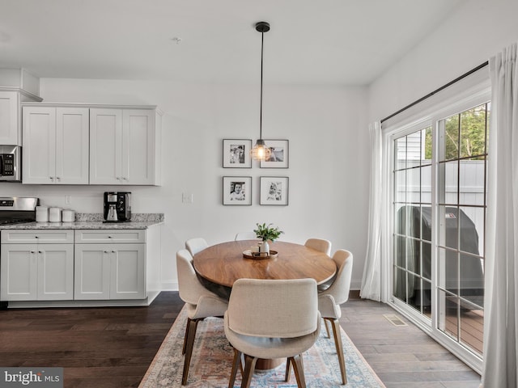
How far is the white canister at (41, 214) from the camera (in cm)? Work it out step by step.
Edges: (41, 205), (41, 222)
Actual span ≈ 21.0 cm
Apparent span = 222 - 205 = 17 px
Focal length ≈ 300 px
Depth = focal length * actual span / apparent span = 300 * 21.0 / 17 = 370.6 cm
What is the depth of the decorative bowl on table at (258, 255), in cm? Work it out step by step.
Edges: (242, 254), (277, 255)
Actual span ≈ 27.7 cm
Apparent span = sqrt((277 - 242)^2 + (255 - 254)^2) = 35 px
Depth = focal length * actual span / apparent span = 300 * 27.7 / 35 = 237.4 cm
